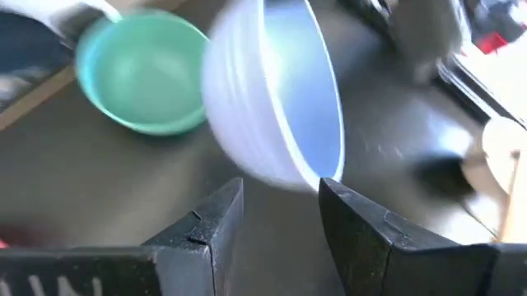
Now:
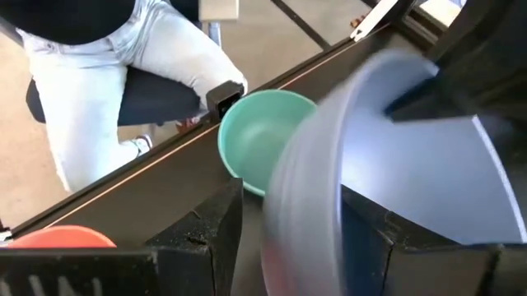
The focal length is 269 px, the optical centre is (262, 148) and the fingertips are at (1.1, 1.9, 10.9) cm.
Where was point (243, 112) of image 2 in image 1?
[111, 47]
